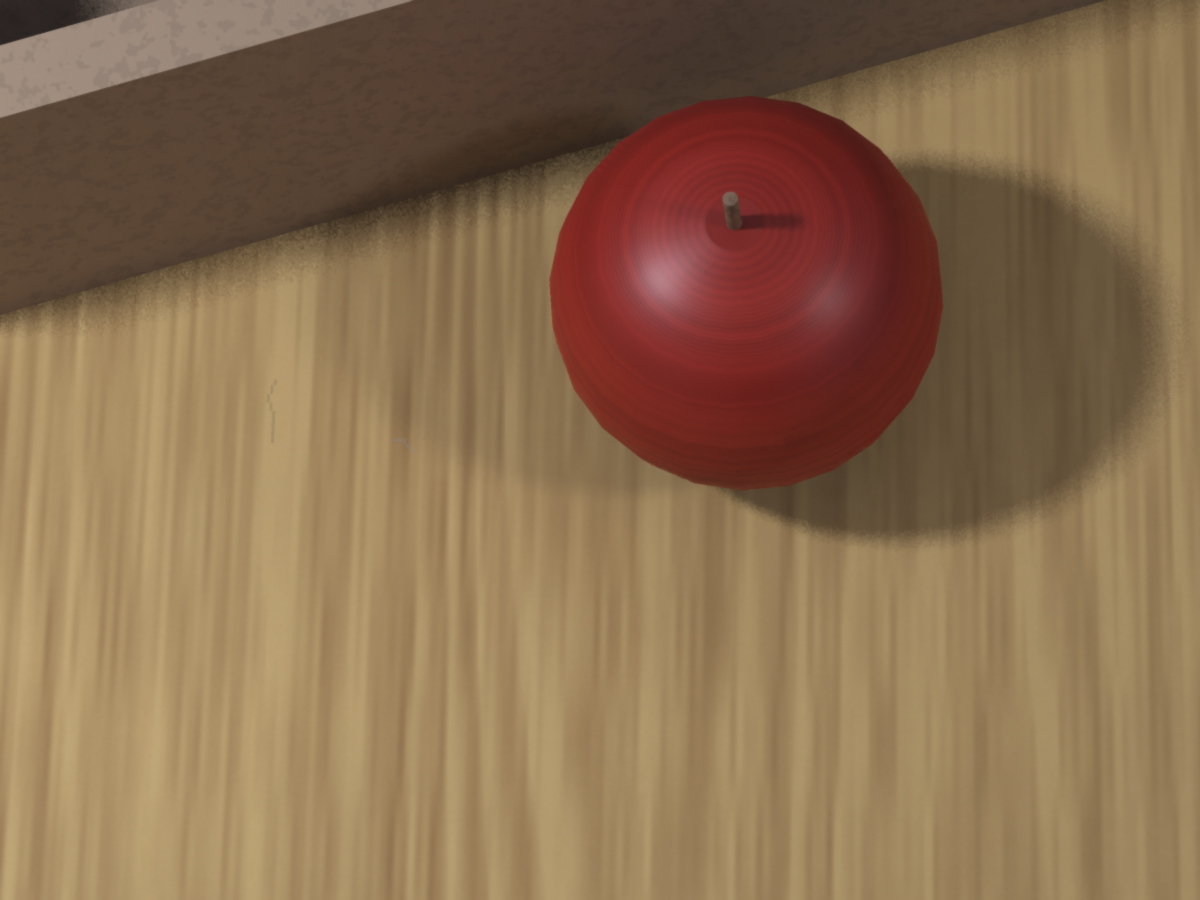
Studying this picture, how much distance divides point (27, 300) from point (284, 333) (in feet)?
0.153

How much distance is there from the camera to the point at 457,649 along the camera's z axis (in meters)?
0.797

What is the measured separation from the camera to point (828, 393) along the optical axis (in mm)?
757

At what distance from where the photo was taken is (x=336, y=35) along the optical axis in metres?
0.761

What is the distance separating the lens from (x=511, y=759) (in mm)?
789

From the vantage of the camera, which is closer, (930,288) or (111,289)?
(930,288)

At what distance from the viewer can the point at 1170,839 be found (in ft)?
2.538

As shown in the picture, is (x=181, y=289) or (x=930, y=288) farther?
(x=181, y=289)

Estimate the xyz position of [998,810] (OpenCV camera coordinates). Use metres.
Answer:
(0.067, 0.061, 0.778)

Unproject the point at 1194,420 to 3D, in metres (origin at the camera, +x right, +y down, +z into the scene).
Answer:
(0.103, -0.005, 0.799)

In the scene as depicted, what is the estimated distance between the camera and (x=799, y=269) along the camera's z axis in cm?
75.1

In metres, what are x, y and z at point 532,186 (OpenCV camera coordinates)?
(-0.012, -0.047, 0.825)

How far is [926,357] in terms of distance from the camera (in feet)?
2.537

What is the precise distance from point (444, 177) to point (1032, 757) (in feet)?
0.486

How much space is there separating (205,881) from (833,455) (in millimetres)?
130

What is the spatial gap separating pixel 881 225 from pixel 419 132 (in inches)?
3.57

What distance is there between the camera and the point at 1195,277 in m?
0.808

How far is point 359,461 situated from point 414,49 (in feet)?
0.260

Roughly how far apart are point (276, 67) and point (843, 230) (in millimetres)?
98

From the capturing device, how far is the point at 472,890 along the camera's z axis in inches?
30.78
